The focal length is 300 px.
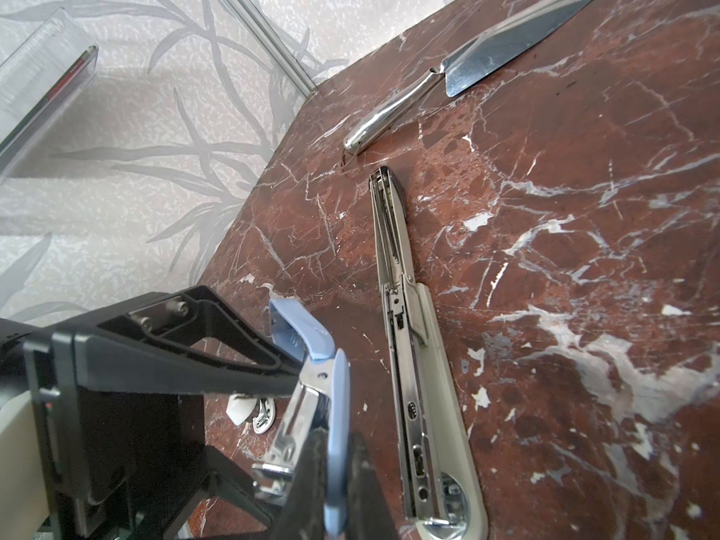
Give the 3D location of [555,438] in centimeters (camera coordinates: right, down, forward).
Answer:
(9.4, 7.6, 15.7)

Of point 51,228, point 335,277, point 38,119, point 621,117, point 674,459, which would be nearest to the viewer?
point 674,459

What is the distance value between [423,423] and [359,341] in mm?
102

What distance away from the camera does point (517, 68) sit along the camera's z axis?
30.6cm

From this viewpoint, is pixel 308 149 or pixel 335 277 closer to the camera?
pixel 335 277

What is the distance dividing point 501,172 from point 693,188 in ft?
0.347

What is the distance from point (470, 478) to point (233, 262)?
0.483m

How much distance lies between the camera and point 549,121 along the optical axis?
0.253 metres

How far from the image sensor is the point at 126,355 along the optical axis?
0.097 m

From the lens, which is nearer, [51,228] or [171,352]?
[171,352]

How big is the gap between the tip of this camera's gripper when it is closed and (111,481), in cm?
9.6

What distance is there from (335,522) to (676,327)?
0.171m

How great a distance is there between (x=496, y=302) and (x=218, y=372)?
17.3cm

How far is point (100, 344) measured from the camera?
9.4 centimetres

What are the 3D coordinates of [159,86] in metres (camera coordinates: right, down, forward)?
(-0.407, -0.348, 0.577)

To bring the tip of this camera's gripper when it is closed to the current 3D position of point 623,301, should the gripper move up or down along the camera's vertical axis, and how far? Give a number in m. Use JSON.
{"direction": "up", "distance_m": 0.036}

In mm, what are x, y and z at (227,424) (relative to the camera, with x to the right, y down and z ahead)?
(-145, 157, 317)

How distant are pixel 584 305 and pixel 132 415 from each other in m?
0.229

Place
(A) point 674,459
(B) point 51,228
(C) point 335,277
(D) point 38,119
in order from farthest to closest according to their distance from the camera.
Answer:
(B) point 51,228 > (D) point 38,119 > (C) point 335,277 > (A) point 674,459

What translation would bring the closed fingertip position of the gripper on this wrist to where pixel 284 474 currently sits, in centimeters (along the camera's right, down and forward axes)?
(-1.2, 0.5, -0.6)

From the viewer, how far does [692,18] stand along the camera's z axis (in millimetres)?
224

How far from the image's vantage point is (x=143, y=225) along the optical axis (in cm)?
58.3

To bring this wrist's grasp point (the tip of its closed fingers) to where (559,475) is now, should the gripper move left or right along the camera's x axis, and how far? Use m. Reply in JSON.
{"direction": "right", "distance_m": 0.102}

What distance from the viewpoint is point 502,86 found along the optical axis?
0.307 m

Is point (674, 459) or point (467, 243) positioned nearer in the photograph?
point (674, 459)

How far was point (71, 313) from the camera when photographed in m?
0.520

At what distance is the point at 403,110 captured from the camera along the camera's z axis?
0.375 metres
